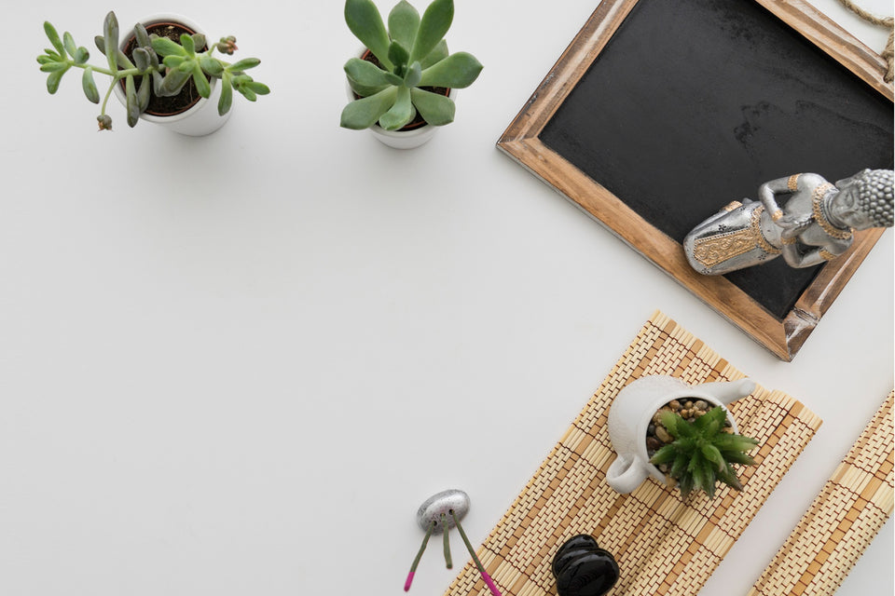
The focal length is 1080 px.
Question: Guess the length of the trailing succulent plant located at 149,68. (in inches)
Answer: 5.7

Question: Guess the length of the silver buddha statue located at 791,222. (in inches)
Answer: 5.5

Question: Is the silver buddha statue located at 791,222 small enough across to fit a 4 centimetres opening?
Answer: No

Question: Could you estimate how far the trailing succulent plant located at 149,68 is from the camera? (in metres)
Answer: 0.681

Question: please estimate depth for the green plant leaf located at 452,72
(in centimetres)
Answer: 67.8

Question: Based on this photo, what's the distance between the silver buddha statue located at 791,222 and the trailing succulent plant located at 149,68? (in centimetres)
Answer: 42.0

